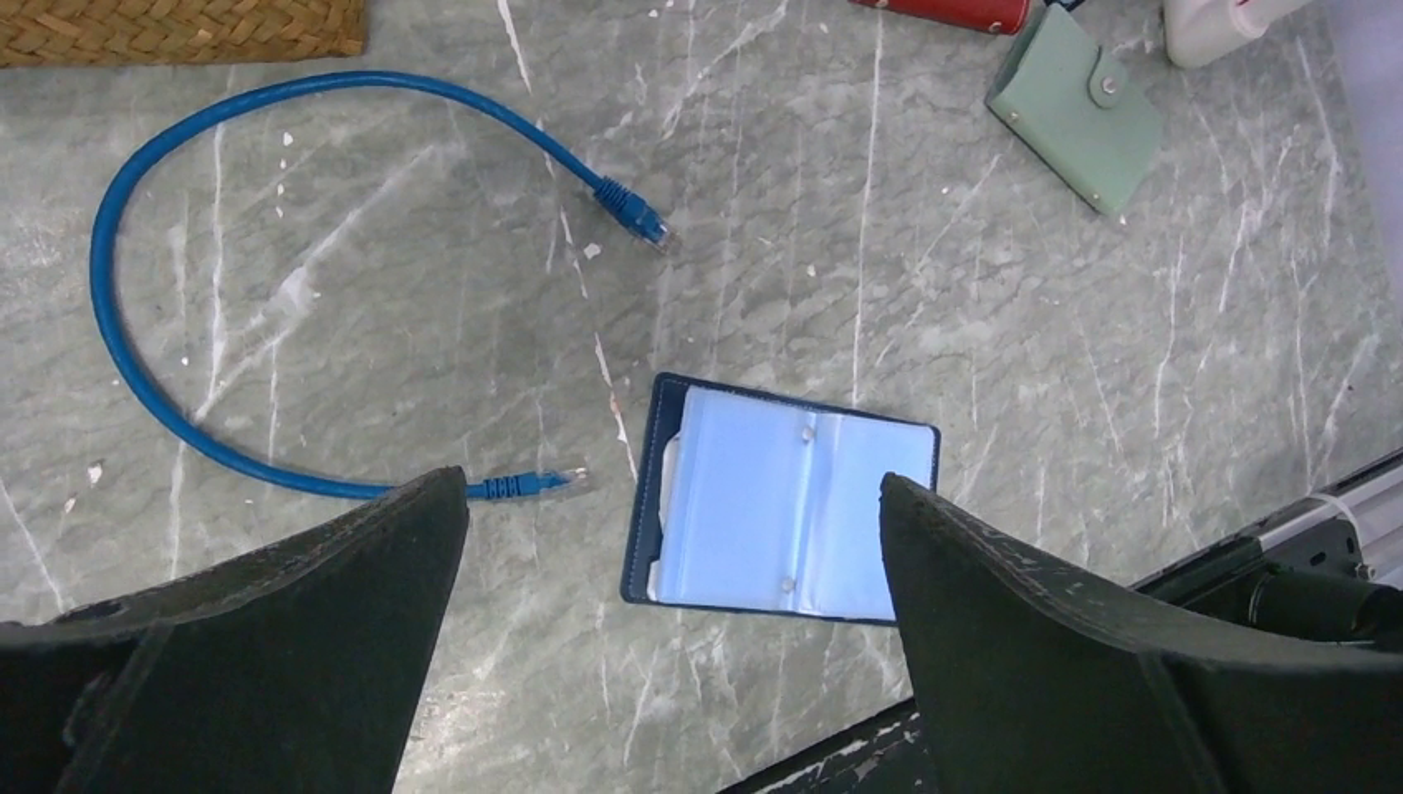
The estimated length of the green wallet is 11.1 centimeters.
